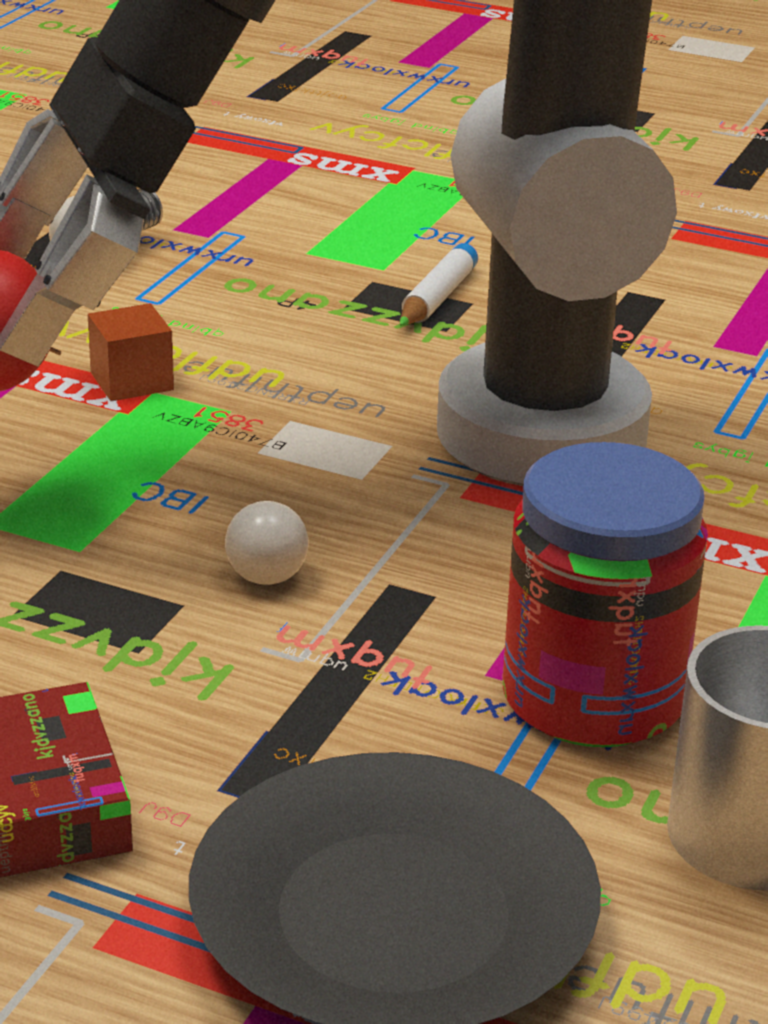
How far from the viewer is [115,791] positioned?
0.808 m

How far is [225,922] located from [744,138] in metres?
0.908

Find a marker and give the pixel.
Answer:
[438, 284]

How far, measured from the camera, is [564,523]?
83.1 cm

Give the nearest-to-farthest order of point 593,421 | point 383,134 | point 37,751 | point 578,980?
1. point 578,980
2. point 37,751
3. point 593,421
4. point 383,134

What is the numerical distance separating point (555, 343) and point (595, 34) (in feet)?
0.532

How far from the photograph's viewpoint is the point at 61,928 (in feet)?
2.563

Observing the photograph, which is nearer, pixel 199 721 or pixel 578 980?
pixel 578 980

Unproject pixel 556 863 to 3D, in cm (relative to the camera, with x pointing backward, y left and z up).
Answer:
(-79.9, -6.7, -13.7)

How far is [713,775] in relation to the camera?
792 millimetres

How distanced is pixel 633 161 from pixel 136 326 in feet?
0.993

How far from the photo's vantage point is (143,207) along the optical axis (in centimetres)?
91.7

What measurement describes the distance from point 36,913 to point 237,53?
3.235 ft

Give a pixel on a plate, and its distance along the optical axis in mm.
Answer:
[394, 891], 798 mm

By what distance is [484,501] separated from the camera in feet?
3.462

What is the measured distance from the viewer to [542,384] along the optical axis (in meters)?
1.060

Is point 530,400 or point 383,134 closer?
point 530,400

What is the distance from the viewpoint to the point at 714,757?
2.585 feet

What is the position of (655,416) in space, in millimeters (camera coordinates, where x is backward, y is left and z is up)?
(-1137, -151, 53)
